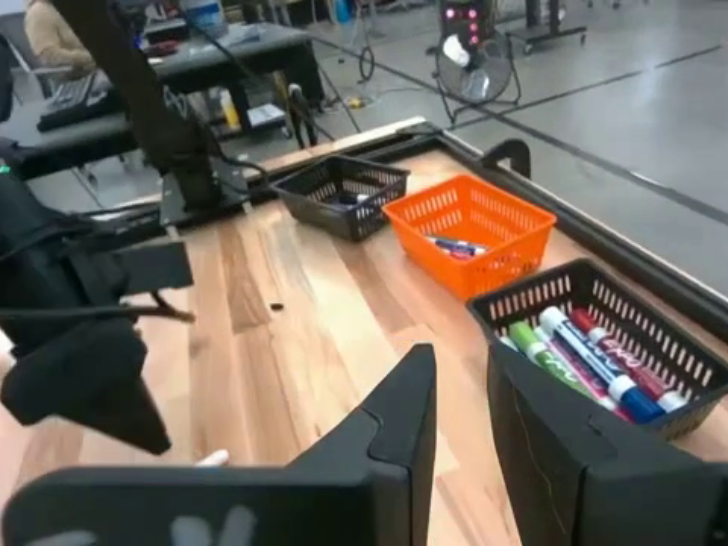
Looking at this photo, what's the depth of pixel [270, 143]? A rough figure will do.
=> It's about 3.40 m away.
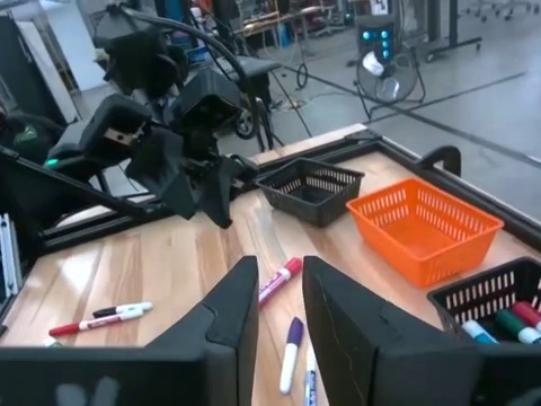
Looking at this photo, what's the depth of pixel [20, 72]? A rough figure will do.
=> It's about 3.33 m away.
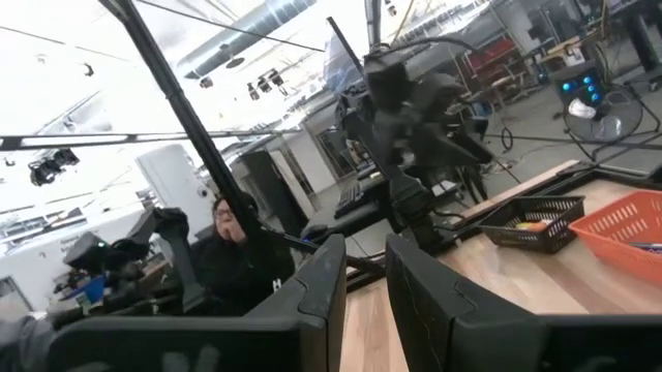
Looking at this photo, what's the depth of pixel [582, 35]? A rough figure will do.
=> It's about 3.66 m away.
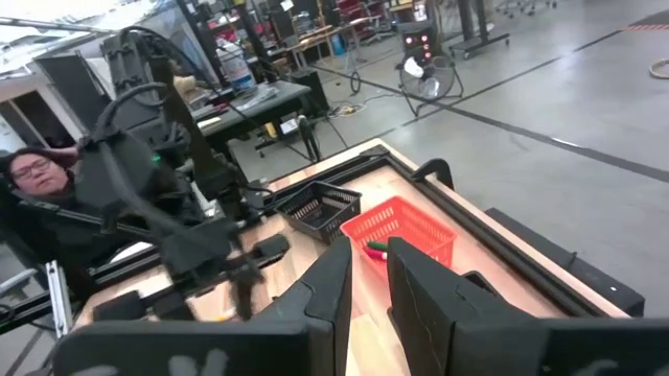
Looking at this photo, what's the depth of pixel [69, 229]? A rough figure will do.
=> It's about 0.68 m away.
